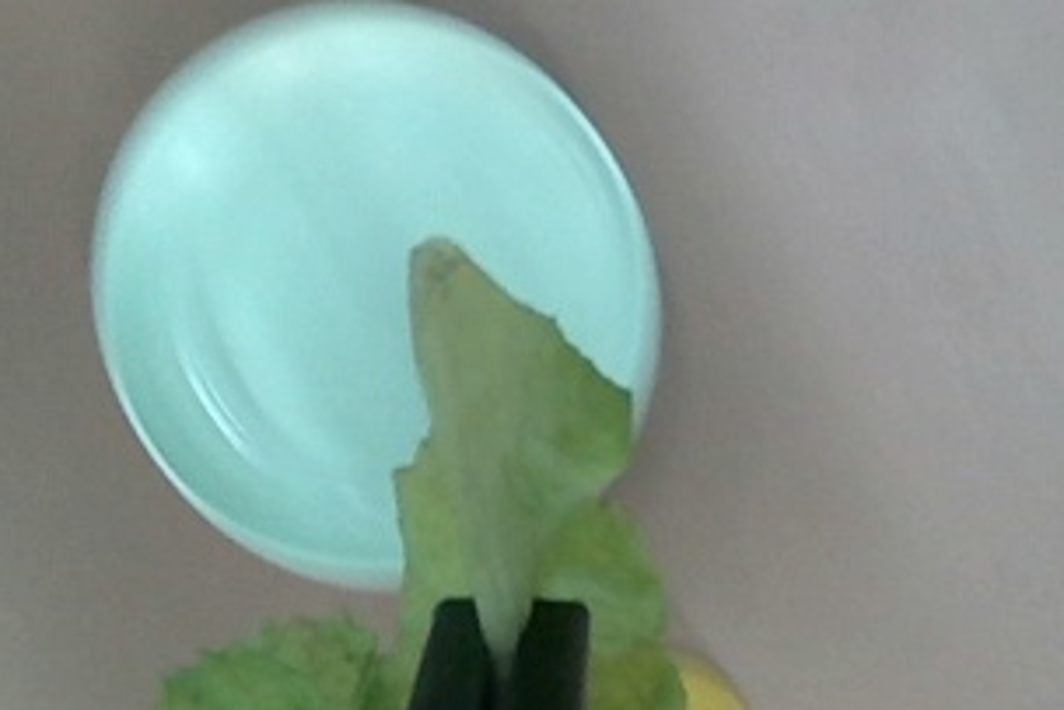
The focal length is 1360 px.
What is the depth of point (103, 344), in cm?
51.0
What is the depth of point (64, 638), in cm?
52.1
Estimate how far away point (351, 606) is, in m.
0.51
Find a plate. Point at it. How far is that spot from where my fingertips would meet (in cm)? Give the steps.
Where the fingertips would meet: pixel (517, 687), depth ≈ 16.4 cm
Plate: pixel (337, 134), depth ≈ 48.1 cm
Ahead = object depth − fingertip depth = 48.1 − 16.4 = 31.7 cm
Right of the fingertips ≈ -8.5 cm
Down from the fingertips ≈ -8.1 cm
Distance = √(ahead² + right² + down²) = √(31.7² + (-8.5)² + (-8.1)²) = 33.8 cm
